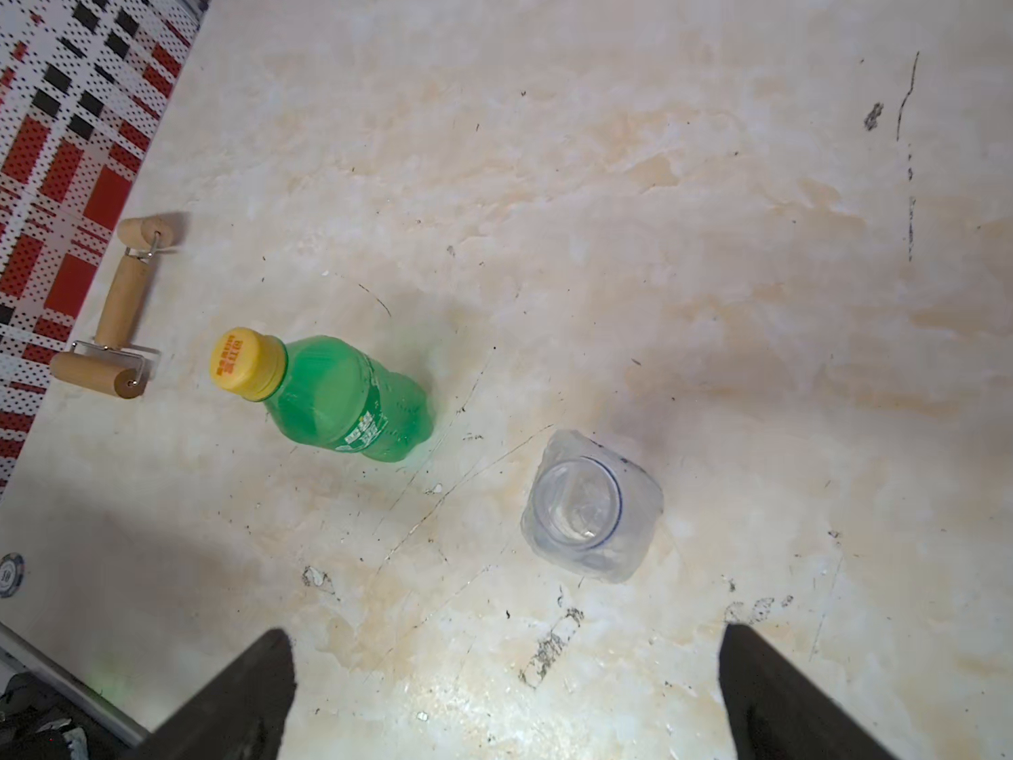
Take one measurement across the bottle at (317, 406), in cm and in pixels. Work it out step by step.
Actual span ≈ 5.9 cm
Edges: (309, 444), (333, 338)
Span in pixels = √((333 − 309)² + (444 − 338)²) = 109 px
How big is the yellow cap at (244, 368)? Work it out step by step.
Actual span ≈ 2.9 cm
Edges: (234, 393), (260, 335)
Span in pixels = √((260 − 234)² + (393 − 335)²) = 64 px
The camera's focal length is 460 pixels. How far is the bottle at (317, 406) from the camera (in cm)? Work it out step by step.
Distance from the camera = focal length × actual span / span in pixels = 460 × 5.9 / 109 = 24.9 cm
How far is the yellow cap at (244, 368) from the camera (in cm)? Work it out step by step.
Distance from the camera = focal length × actual span / span in pixels = 460 × 2.9 / 64 = 20.8 cm
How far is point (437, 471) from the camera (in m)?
0.348
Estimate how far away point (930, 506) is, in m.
0.255
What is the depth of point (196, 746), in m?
0.068
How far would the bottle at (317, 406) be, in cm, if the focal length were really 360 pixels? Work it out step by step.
Distance from the camera = focal length × actual span / span in pixels = 360 × 5.9 / 109 = 19.5 cm
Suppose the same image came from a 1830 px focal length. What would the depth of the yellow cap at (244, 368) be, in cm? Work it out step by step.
Distance from the camera = focal length × actual span / span in pixels = 1830 × 2.9 / 64 = 82.9 cm
